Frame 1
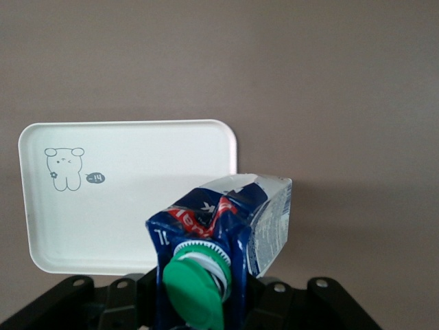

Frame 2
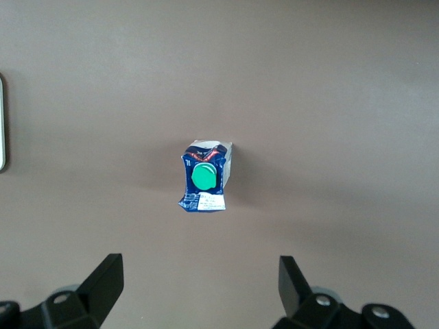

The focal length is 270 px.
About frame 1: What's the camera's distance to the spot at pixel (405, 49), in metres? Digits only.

0.332

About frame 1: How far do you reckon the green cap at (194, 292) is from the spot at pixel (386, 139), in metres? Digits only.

0.343

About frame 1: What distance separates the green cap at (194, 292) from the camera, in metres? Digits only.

0.105

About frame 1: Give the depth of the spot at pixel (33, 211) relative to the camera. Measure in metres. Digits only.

0.392

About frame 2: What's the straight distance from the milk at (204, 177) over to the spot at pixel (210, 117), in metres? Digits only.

0.222

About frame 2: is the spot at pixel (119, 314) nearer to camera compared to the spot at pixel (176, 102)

No.

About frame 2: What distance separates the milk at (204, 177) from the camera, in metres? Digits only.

0.324

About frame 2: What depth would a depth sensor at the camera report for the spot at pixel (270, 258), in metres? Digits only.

0.568

